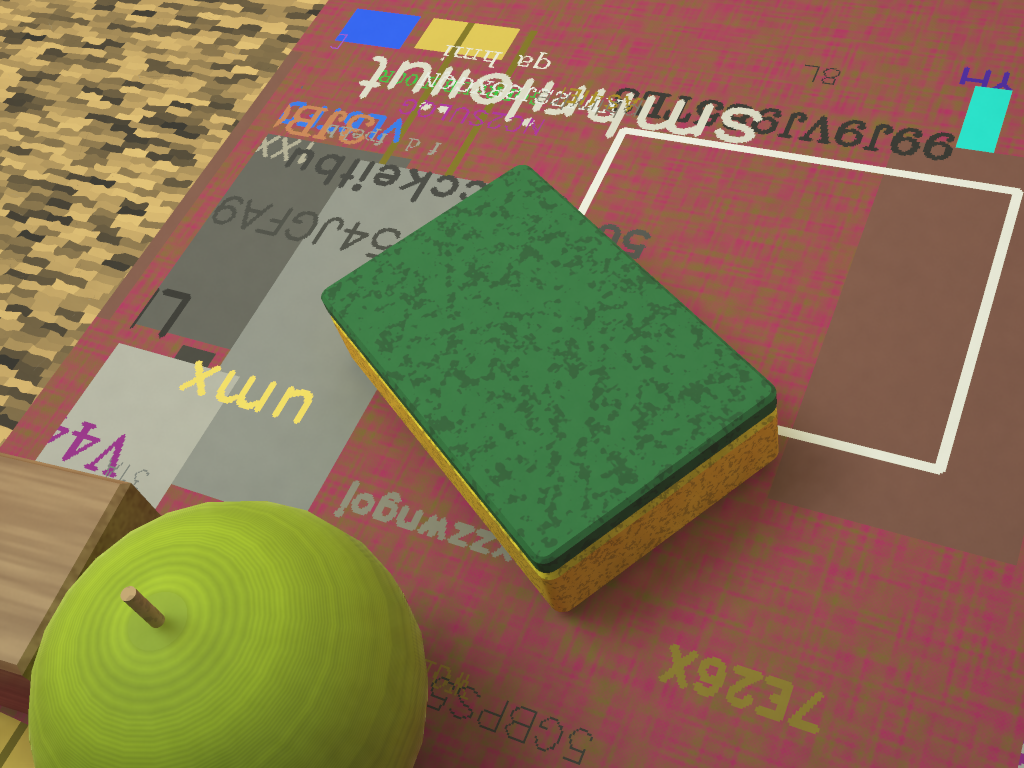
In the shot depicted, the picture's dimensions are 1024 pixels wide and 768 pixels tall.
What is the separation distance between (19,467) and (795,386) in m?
0.167

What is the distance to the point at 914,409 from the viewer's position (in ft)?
0.840

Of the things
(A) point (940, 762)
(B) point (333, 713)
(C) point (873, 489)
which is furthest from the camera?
(C) point (873, 489)

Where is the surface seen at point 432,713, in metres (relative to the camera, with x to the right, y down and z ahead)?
(-0.016, 0.066, 0.238)

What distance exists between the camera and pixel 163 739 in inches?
7.12

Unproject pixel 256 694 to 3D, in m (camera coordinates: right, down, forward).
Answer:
(-0.039, 0.048, 0.183)

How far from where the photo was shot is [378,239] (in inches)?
12.52

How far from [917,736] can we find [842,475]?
56 mm

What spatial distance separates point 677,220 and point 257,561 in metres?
0.152

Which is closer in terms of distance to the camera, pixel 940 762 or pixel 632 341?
pixel 940 762

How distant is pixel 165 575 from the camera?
0.194 metres

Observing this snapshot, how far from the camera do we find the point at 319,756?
0.610ft

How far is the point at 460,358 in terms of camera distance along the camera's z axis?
0.257 metres

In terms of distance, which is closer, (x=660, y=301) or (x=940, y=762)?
(x=940, y=762)

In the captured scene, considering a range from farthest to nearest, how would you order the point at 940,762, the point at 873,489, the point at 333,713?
the point at 873,489, the point at 940,762, the point at 333,713

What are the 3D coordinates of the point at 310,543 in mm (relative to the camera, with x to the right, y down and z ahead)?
(-35, 27, 203)

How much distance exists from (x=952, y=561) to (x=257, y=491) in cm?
15.4

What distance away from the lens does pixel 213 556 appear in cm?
19.5

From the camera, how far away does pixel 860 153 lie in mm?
301

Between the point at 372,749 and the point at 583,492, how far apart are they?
6.6 centimetres

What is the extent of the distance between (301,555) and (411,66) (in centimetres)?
20.1

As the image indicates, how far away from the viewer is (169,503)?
0.282m
